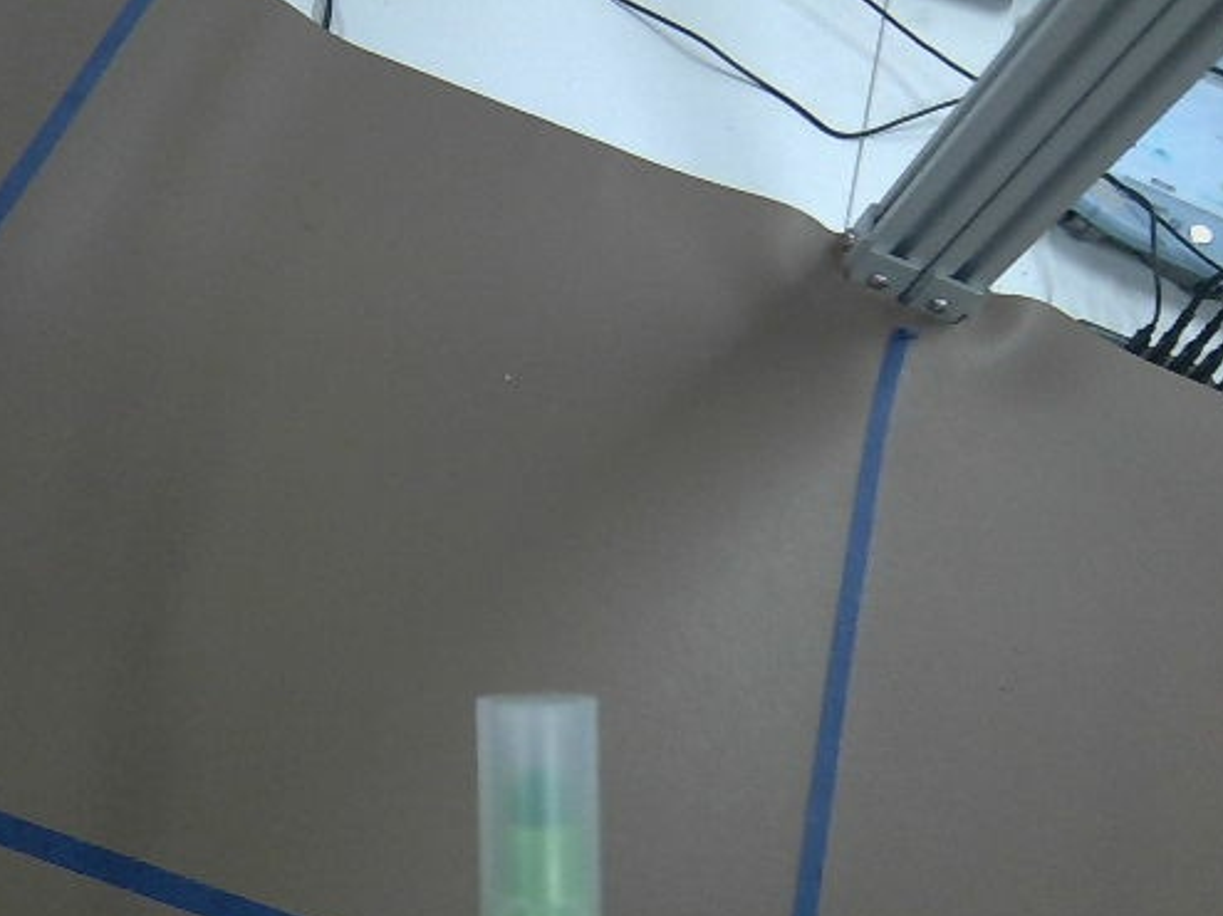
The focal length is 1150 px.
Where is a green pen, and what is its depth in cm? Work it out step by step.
Location: (538, 736)
Edges: (484, 912), (598, 909)
Apparent size = √((598 − 484)² + (912 − 909)²) = 114 px
Actual size ≈ 1.5 cm
Depth = focal length × actual size / apparent size = 1150 × 1.5 / 114 = 15.1 cm
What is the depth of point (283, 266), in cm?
50.2
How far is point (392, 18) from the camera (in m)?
0.736
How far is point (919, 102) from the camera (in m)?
0.805
